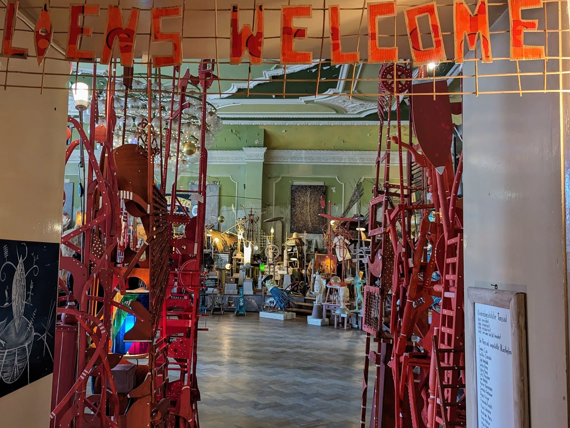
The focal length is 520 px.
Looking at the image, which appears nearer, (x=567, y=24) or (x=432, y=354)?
(x=567, y=24)

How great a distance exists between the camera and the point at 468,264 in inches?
111

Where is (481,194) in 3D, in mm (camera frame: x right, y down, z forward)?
(985, -98, 2692)

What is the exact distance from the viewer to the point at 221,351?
9673mm

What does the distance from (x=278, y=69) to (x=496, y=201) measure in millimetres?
11376

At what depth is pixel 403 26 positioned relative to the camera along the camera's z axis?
2608 mm

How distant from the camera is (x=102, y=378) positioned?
324cm

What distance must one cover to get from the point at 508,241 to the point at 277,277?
15.0 meters

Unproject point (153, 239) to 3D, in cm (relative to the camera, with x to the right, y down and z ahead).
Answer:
(-88, 17, 346)

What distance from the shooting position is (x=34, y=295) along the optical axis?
246cm

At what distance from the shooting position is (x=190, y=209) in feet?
49.1

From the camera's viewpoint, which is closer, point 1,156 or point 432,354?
point 1,156

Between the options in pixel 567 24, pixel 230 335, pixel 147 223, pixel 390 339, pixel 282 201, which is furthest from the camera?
pixel 282 201

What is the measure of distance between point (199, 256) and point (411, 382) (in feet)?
7.38

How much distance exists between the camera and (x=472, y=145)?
2.81 m

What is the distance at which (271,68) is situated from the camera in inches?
521

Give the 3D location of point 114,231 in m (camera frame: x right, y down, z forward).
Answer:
(-1.11, 0.11, 3.38)

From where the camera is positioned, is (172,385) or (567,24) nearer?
(567,24)

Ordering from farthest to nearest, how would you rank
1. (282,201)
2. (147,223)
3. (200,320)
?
(282,201), (200,320), (147,223)

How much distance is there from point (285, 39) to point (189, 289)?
3653 millimetres

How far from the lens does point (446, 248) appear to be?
370cm

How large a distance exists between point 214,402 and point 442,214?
13.0 feet

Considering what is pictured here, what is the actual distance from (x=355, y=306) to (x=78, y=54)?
13.1 metres
